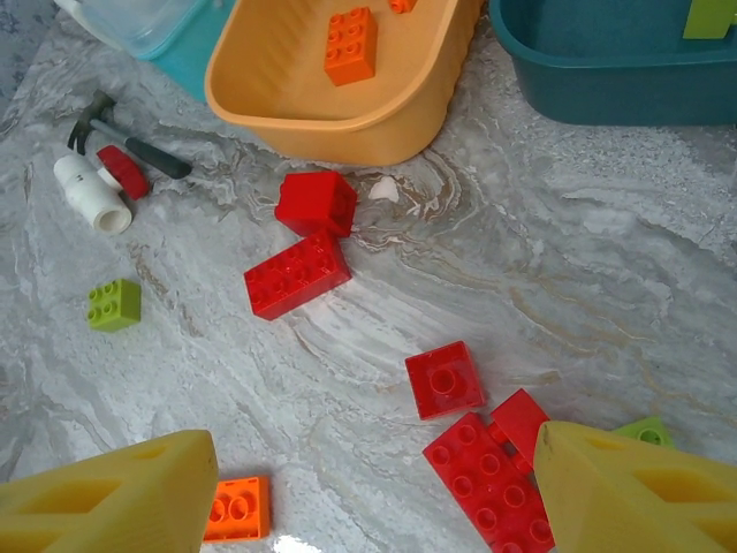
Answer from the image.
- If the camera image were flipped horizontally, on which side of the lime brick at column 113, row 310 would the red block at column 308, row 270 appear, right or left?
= left
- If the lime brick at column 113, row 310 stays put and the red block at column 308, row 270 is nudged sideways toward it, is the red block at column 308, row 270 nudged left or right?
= left
